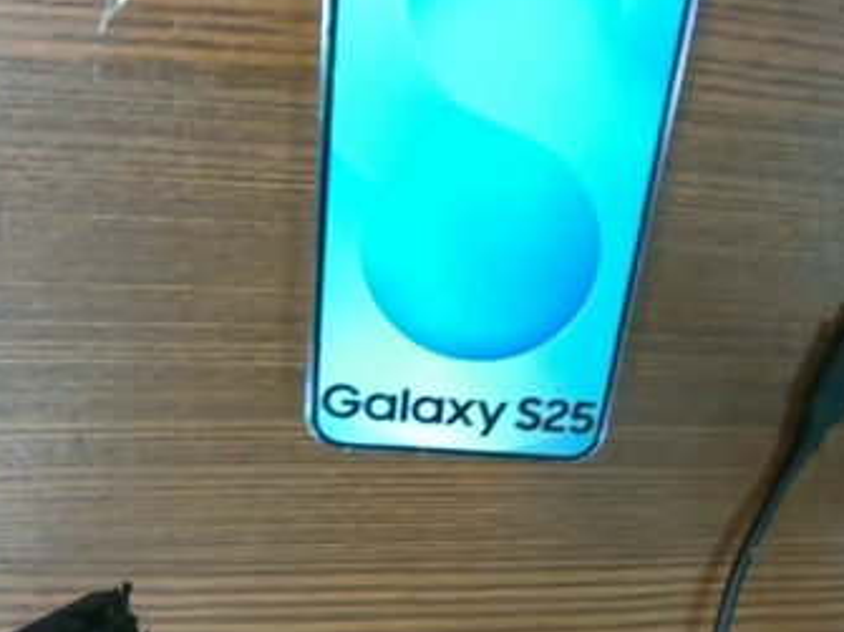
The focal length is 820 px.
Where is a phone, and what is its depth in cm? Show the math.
Position in the image: (512, 3)
Endpoints: (320, 165), (657, 180)
Span in the image = √((657 - 320)² + (180 - 165)²) = 337 px
True span ≈ 7.0 cm
Depth = focal length × true span / span in the image = 820 × 7.0 / 337 = 17.0 cm
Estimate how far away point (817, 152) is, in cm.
18.8
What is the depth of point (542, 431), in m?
0.20
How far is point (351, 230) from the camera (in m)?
0.17
